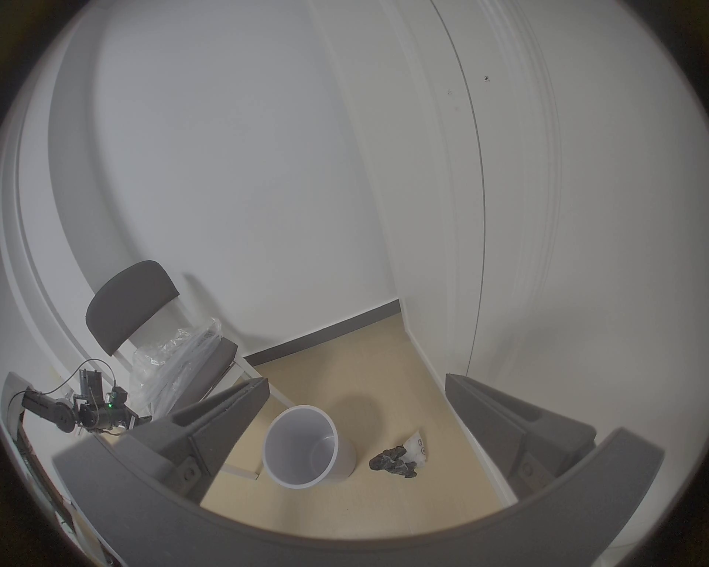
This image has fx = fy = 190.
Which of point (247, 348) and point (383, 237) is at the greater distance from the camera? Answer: point (247, 348)
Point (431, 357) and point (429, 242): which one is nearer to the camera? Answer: point (429, 242)
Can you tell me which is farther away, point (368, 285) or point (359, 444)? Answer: point (368, 285)
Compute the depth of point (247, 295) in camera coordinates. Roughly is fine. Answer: approx. 31 in
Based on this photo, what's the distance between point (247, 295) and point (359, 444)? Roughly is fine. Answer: approx. 30 in
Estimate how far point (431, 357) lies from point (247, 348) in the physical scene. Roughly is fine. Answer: approx. 36 in
